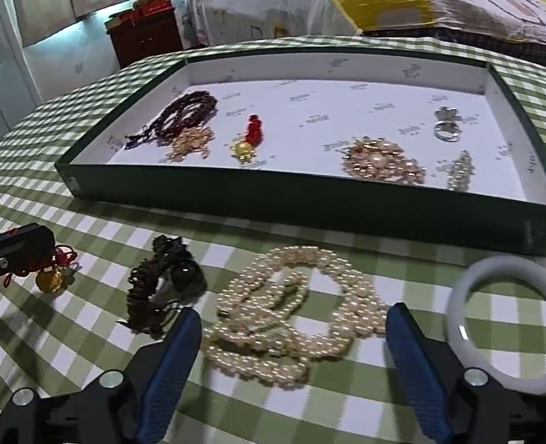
Input: If I'm looking through this camera, how far away is the point at column 169, row 147? Use millimeters. Answer in JSON.
Output: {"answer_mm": 261}
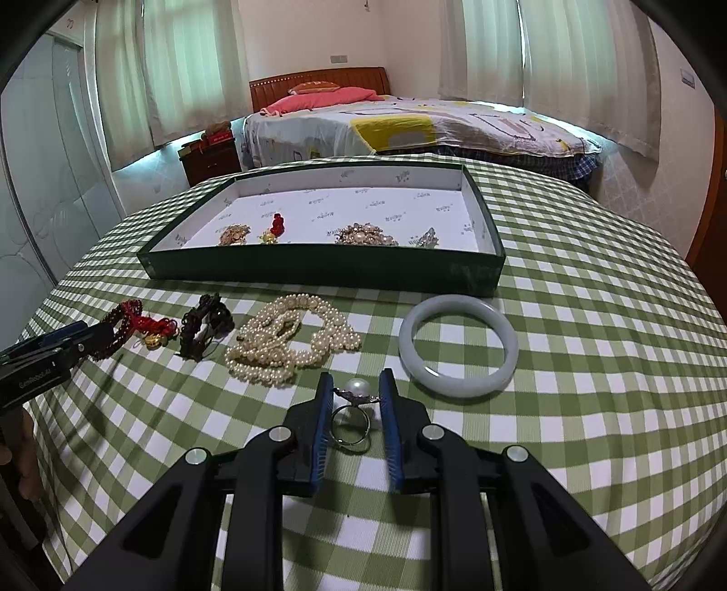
Input: If I'm looking through this camera, how far away is the point at column 574, row 225? Use millimeters. Answer in JSON.
Output: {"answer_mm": 250}
